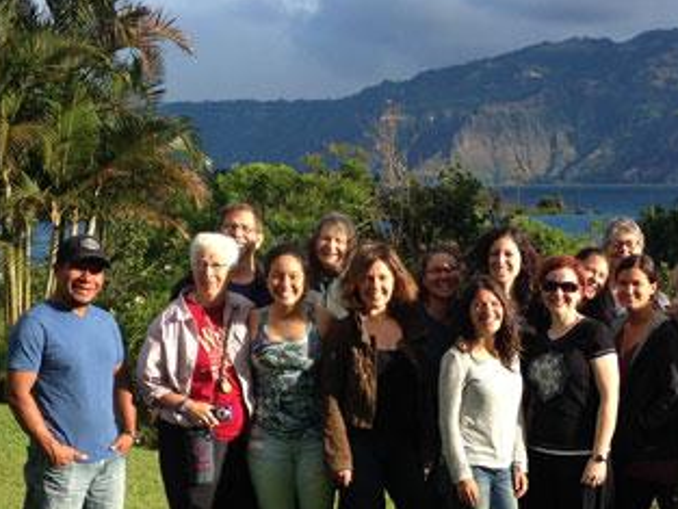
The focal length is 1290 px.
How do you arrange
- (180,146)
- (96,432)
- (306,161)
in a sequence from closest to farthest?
(96,432) → (180,146) → (306,161)

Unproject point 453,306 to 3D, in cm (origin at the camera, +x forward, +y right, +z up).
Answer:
(555, 49, -22)

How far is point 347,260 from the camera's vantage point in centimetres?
598

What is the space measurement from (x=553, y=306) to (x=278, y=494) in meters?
1.47

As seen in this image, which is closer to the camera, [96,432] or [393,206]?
[96,432]

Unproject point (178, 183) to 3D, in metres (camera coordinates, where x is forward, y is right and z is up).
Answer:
(21.42, -2.54, 1.12)

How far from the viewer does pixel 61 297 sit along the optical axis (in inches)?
214

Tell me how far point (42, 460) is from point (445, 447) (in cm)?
166

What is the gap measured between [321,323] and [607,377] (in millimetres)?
1277

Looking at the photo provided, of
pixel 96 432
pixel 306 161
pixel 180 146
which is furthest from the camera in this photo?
pixel 306 161

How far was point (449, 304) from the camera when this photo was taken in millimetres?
5751

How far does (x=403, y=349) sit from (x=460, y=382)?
36cm

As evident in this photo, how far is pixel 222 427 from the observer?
5.75 m

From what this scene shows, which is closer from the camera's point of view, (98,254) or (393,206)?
(98,254)

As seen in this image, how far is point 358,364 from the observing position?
5581 mm

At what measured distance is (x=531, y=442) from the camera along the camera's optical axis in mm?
5726

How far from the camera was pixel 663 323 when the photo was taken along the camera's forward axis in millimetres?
5749

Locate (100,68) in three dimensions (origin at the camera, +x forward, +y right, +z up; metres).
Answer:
(22.43, -3.89, 3.04)

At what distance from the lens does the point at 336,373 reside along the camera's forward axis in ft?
18.4

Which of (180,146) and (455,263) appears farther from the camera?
(180,146)

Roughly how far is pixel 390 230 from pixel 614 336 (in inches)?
788

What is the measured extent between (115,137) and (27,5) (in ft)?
14.4

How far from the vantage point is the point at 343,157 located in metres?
31.8
